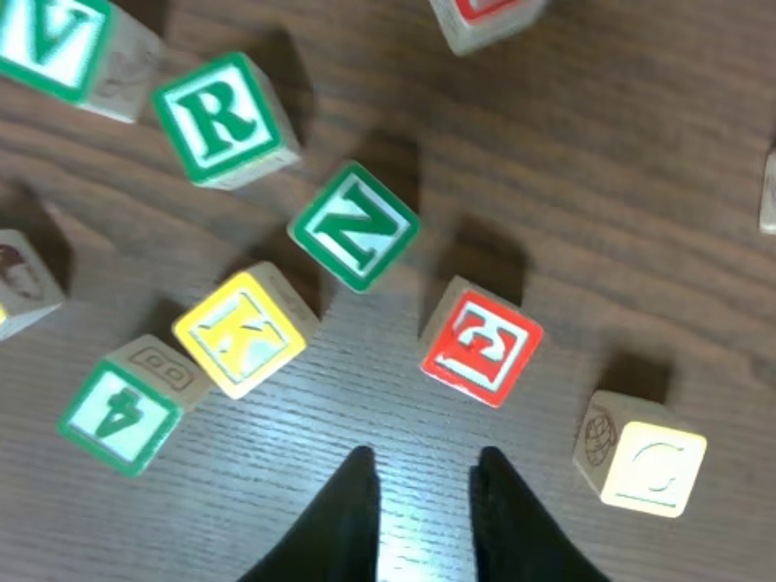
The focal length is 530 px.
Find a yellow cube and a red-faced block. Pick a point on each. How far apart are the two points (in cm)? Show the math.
Yellow cube: at (246, 330), depth ≈ 16.0 cm
Red-faced block: at (479, 338), depth ≈ 16.4 cm
Gap in the image plane ≈ 7.1 cm
Depth gap = 16.4 - 16.0 = 0.4 cm
Straight-line distance = √(gap in the image plane² + depth gap²) = √(7.1² + 0.4²) = 7.1 cm
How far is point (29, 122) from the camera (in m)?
0.176
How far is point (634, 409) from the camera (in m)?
0.184
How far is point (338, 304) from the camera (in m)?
0.191
